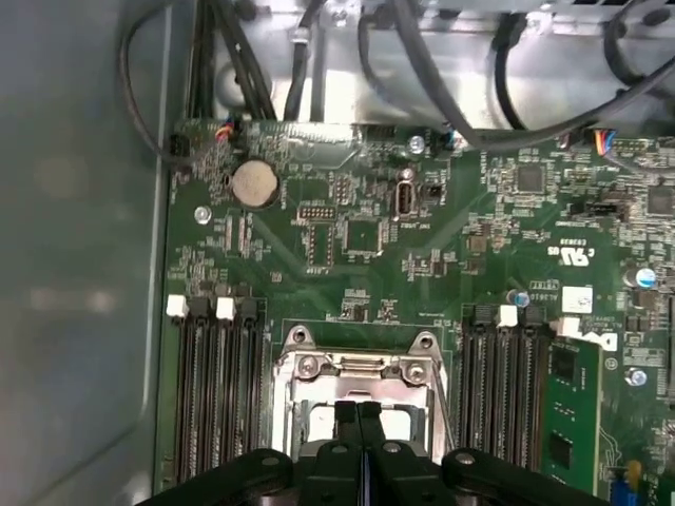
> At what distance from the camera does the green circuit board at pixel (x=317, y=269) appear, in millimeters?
I'd estimate 187 mm.
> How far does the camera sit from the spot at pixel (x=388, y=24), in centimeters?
Roughly 20.3 cm from the viewpoint.
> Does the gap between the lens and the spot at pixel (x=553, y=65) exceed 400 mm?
no
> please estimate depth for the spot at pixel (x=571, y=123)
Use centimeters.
Depth: 17.6 cm.
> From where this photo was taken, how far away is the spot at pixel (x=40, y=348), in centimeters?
I'd say 11.7 cm.
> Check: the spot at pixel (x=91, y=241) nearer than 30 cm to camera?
yes
